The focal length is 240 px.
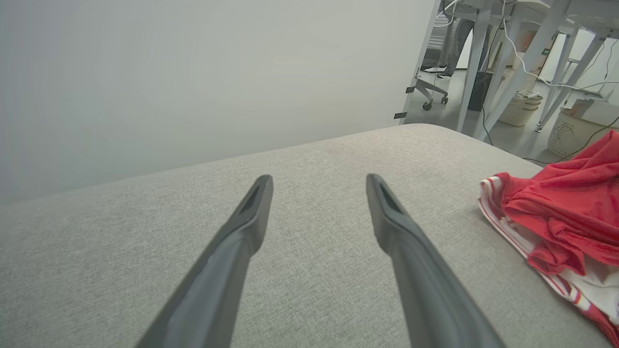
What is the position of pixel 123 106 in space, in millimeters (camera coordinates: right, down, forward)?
(-355, -111, 442)

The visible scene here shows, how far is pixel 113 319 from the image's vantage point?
0.498ft

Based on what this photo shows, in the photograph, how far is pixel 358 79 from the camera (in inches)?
27.14

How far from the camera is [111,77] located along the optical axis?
16.18 inches

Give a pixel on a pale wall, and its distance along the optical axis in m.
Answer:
(193,72), 0.471 m

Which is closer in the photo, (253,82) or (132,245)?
(132,245)

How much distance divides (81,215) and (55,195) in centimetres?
7.9

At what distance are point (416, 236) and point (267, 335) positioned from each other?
13.5 centimetres

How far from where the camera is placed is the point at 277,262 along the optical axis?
0.664 ft

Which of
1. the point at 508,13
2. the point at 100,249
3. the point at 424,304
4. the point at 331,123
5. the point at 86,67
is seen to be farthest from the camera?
the point at 508,13

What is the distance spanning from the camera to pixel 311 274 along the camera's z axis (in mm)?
195

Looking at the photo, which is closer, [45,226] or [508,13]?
[45,226]

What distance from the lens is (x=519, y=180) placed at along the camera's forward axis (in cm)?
27.2

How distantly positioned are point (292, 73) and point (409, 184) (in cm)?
39.6

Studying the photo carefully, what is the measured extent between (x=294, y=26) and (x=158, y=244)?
1.654ft

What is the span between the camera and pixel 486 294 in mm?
198

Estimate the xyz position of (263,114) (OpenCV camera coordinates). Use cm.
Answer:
(-11.3, -12.7, 59.2)

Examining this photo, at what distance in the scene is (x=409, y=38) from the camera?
2.347ft
